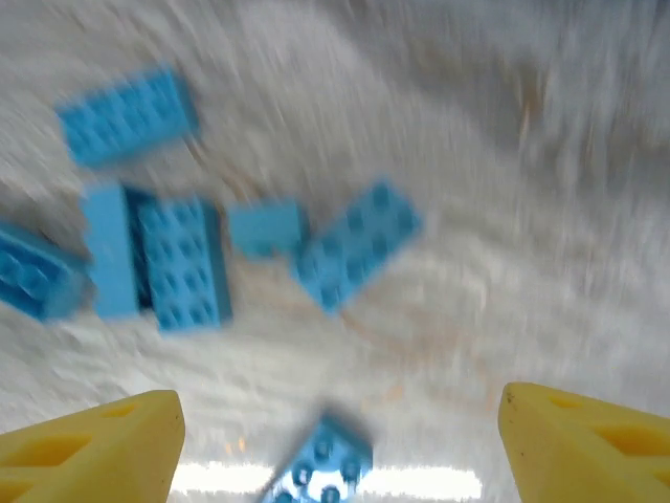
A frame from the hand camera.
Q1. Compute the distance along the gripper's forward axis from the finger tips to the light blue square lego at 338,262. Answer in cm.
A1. 10.1 cm

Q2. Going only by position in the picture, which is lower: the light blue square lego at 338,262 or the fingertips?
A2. the fingertips

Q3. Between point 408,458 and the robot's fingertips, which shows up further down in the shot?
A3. point 408,458

